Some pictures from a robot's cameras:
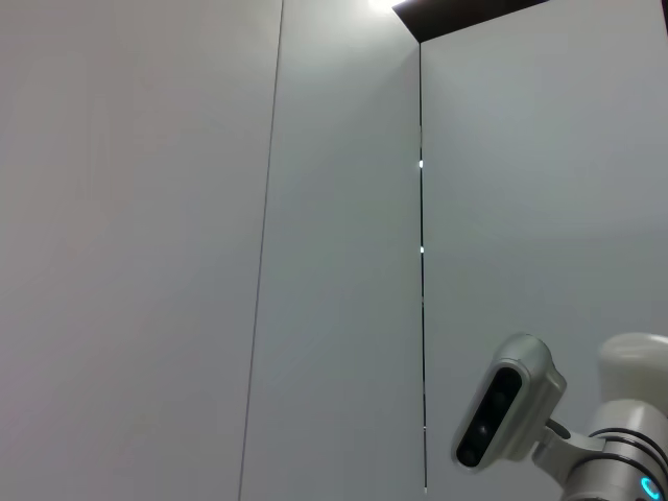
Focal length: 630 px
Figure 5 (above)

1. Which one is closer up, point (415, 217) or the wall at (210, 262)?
Pretty sure it's the wall at (210, 262).
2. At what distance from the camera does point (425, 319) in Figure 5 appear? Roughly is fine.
1009 mm.
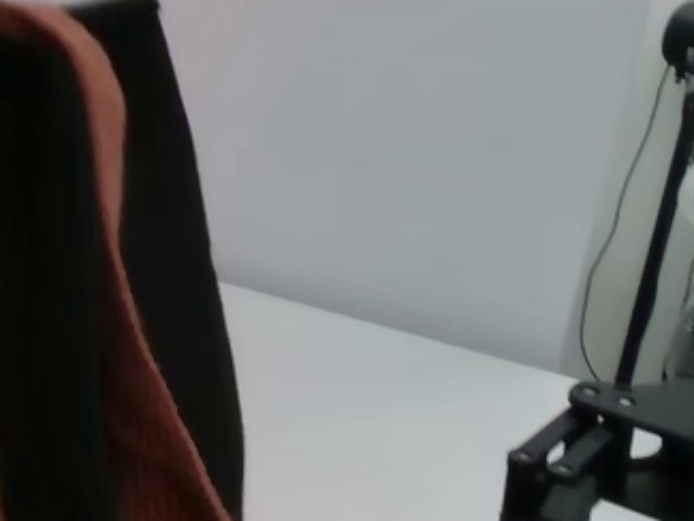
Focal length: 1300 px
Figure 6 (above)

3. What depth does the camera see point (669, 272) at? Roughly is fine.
I'd estimate 2787 mm.
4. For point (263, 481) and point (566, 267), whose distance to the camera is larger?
Point (566, 267), I'd say.
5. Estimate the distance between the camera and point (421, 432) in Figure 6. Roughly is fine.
It's 661 mm away.
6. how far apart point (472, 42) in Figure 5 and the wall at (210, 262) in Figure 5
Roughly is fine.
roughly 726 mm
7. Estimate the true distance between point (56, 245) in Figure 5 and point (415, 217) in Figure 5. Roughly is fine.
My estimate is 673 mm.
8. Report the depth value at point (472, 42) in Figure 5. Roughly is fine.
1117 mm, roughly.
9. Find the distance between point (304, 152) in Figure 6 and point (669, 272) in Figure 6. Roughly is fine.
About 2031 mm.
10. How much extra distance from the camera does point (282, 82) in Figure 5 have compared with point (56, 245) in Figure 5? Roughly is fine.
Around 298 mm, I think.
